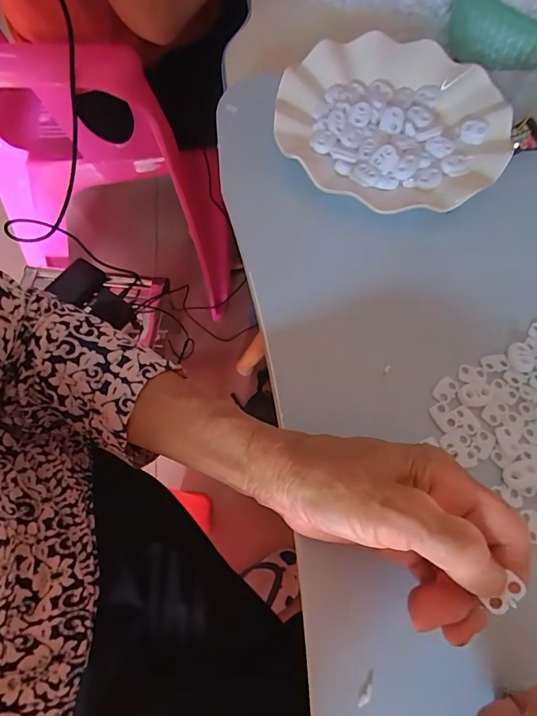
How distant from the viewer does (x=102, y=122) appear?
2.274 ft

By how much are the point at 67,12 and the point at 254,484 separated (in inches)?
24.09

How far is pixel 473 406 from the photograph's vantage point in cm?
28.0

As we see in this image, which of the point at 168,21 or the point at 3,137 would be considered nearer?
the point at 168,21

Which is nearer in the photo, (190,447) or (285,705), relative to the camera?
(190,447)

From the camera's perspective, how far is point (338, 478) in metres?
0.196

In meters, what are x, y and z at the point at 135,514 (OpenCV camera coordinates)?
(-0.129, 0.152, 0.430)

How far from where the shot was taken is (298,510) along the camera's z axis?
21.1 centimetres

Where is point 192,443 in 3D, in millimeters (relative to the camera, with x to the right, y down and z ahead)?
(-42, 48, 247)

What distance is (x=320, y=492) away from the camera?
7.71 inches

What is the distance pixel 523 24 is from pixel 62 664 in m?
0.635

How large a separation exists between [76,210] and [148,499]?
1.238 meters

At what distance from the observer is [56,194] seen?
839mm

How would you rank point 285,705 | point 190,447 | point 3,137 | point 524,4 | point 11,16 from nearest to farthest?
point 190,447 < point 285,705 < point 524,4 < point 11,16 < point 3,137

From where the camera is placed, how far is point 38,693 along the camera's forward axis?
0.271m

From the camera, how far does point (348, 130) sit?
0.349m

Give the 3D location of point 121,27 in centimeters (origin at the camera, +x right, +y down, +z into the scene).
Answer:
(-18.5, -41.6, 55.6)

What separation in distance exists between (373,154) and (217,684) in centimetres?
42.5

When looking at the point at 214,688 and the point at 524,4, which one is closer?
the point at 214,688

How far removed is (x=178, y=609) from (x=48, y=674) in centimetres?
11.0

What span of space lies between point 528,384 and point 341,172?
0.201 m

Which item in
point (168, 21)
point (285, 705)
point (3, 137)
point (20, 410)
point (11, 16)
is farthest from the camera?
point (3, 137)

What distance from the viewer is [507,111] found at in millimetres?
343
